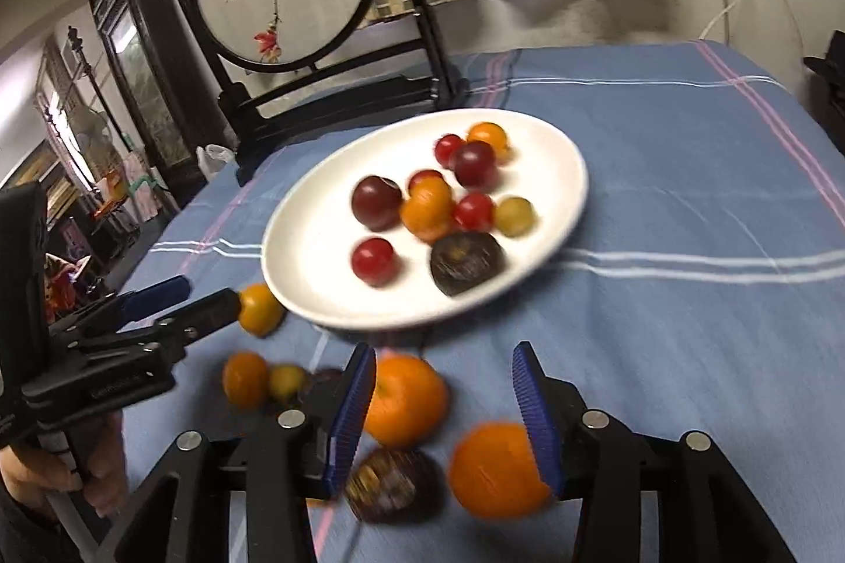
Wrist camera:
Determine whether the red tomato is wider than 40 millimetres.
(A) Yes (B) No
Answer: (B)
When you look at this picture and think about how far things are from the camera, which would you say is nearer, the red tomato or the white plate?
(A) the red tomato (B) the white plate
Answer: (A)
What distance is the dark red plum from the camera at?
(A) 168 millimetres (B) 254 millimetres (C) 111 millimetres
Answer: (B)
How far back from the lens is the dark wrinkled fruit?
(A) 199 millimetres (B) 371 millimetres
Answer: (A)
